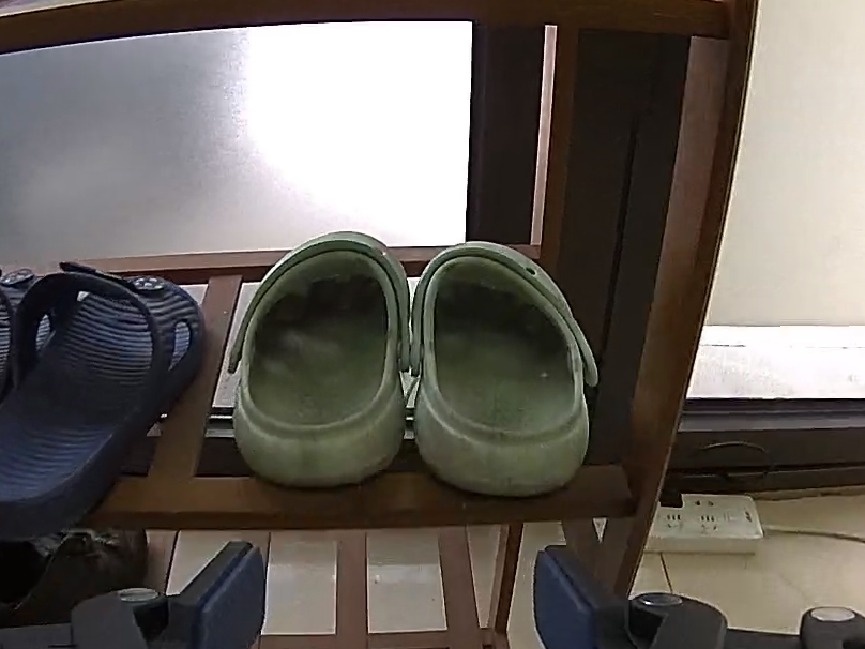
If the photo were flipped horizontally, which side would the white power strip be on, right or left? Left.
Suppose the white power strip were placed in the pale green shoe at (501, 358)'s spot. Would it appear smaller in the camera image than it does now? No.
Compared with panning right, does panning the camera left carry less or more chance of the wooden shoe rack at (643, 377) blocking the middle of the view? Less.
If someone looked at this image through the back of the sheet, on which side of the pale green shoe would they see the white power strip, left or right? Left.
A curtain is lowered over the photo from its top edge. Which of the pale green shoe or the white power strip gets covered first? The pale green shoe.
Were both items moved onto the same ray from the camera without changing their distances, which would be the occluder, the white power strip or the pale green shoe? The pale green shoe.
